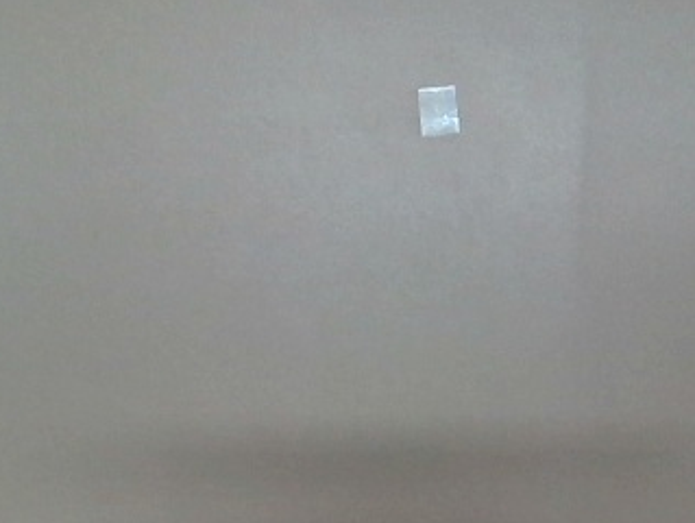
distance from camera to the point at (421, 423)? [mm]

Around 543 millimetres.

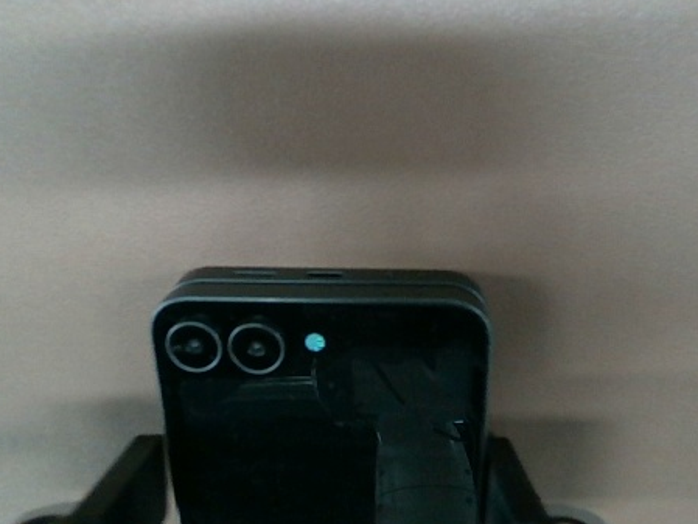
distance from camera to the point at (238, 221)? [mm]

Around 131 millimetres.

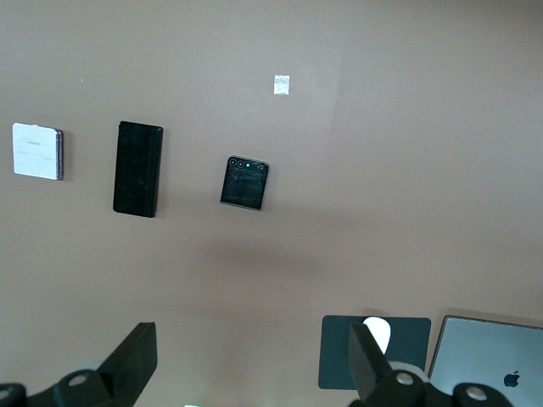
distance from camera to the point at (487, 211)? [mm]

Around 572 millimetres.

